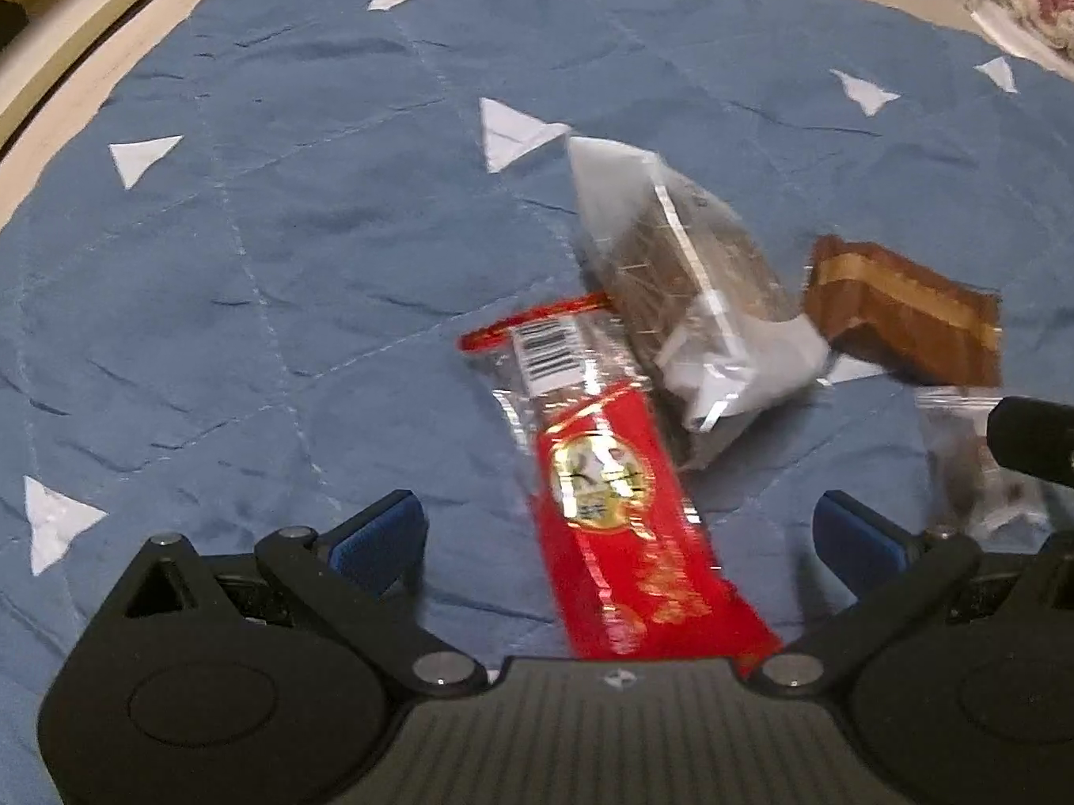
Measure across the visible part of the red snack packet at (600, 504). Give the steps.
Actual span ~ 3.9 cm
Opposite edges: (538, 536), (674, 469)
Apparent span = sqrt((674 - 538)**2 + (536 - 469)**2) = 152 px
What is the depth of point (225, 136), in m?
0.203
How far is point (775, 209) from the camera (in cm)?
23.2
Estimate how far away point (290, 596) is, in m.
0.071
